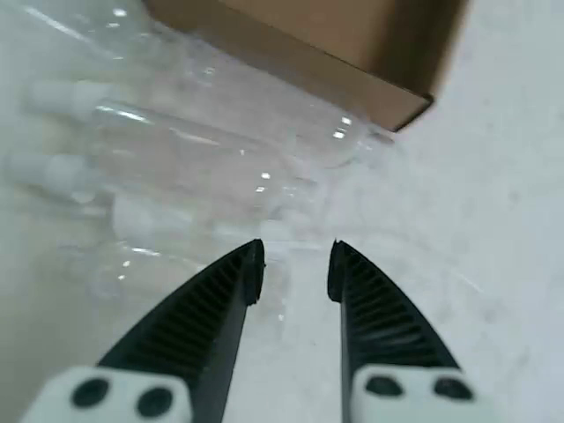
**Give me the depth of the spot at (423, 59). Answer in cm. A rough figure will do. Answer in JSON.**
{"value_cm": 23}

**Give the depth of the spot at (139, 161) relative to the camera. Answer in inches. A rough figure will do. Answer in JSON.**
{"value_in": 9}

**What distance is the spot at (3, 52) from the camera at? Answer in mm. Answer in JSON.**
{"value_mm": 220}

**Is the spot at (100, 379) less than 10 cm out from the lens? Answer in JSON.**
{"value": true}

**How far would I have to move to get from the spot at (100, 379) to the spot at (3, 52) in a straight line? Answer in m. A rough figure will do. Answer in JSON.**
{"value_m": 0.23}

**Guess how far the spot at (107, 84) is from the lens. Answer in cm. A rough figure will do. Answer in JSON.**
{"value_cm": 23}

